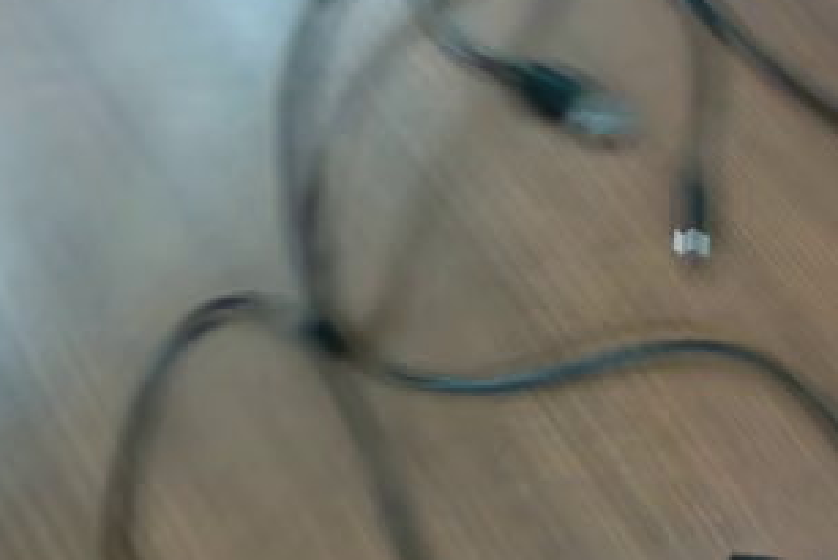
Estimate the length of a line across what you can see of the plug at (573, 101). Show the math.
Actual span ≈ 4.4 cm
Edge pixels: (502, 66), (631, 131)
Span in the image = √((631 − 502)² + (131 − 66)²) = 144 px
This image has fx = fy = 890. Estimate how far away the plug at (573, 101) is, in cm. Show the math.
Distance from the camera = focal length × actual span / span in the image = 890 × 4.4 / 144 = 27.2 cm
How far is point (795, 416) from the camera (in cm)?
25.0
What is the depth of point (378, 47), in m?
0.282
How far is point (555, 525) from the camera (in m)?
0.260
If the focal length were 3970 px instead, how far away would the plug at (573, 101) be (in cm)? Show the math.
Distance from the camera = focal length × actual span / span in the image = 3970 × 4.4 / 144 = 121.3 cm
